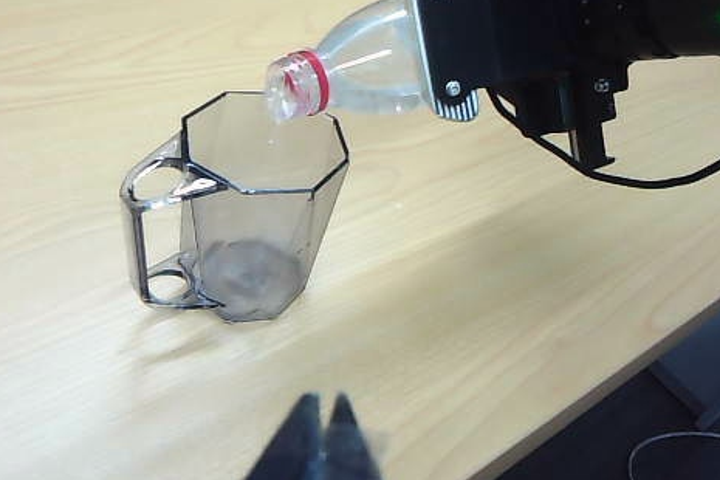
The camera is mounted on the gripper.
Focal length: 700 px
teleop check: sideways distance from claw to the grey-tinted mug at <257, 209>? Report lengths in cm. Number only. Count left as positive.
5.4
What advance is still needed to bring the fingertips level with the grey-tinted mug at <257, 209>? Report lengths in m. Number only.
0.198
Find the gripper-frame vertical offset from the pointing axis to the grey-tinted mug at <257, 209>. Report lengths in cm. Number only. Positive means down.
10.2
